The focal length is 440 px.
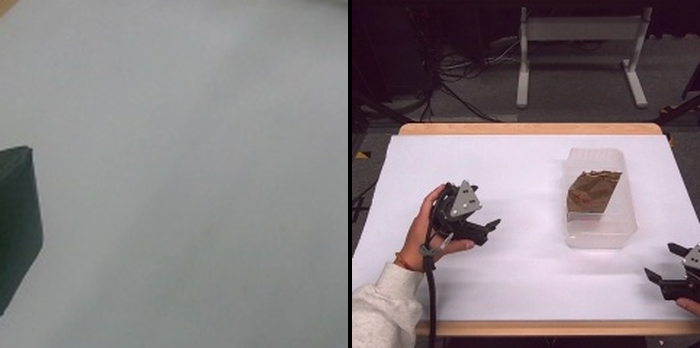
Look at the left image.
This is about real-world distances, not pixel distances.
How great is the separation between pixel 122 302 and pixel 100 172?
0.078m

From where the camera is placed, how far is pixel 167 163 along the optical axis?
23.6cm

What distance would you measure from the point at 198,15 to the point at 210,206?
0.147m

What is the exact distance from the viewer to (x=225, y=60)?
10.49 inches

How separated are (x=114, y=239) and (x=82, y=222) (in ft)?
0.074

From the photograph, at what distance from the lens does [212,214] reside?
8.34 inches

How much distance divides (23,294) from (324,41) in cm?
21.2

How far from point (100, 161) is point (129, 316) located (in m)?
0.092

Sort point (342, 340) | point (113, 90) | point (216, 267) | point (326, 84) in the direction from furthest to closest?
point (113, 90)
point (326, 84)
point (216, 267)
point (342, 340)

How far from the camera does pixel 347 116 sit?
21.9 centimetres

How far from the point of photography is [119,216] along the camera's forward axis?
0.228 m

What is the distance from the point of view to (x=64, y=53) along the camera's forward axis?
318 millimetres

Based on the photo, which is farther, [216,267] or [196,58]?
[196,58]

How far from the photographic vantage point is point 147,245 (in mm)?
214

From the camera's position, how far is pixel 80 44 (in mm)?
319

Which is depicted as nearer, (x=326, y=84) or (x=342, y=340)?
(x=342, y=340)

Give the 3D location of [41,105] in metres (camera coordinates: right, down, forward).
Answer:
(-0.087, -0.045, 0.294)

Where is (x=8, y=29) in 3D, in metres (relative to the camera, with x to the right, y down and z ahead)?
(-0.131, -0.115, 0.358)

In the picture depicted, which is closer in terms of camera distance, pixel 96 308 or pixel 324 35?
pixel 96 308

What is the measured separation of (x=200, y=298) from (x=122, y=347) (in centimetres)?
3.9

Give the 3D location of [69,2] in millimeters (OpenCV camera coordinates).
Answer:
(-81, -134, 353)

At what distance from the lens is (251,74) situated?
0.254 metres

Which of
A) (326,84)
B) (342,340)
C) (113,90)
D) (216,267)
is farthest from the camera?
(113,90)
